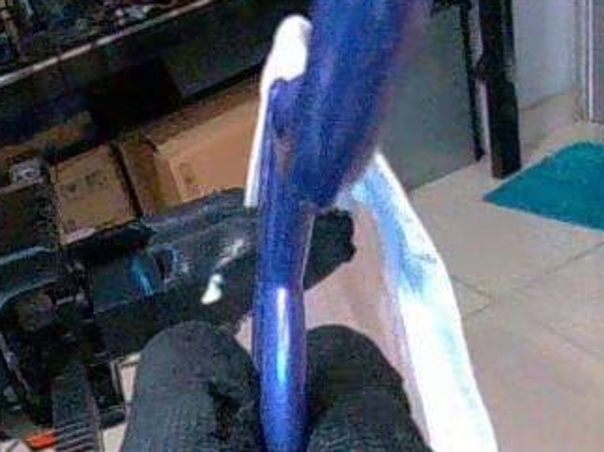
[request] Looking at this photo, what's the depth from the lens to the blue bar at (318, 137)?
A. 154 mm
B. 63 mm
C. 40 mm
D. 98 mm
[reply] B. 63 mm
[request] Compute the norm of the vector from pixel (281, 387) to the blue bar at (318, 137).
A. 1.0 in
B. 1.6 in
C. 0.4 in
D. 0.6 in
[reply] A. 1.0 in
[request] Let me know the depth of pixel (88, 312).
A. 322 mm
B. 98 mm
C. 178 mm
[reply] C. 178 mm
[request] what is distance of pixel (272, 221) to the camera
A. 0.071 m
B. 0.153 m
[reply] A. 0.071 m
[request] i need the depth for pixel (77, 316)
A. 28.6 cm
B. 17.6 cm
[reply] B. 17.6 cm
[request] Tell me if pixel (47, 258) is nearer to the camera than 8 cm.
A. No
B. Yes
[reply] A. No
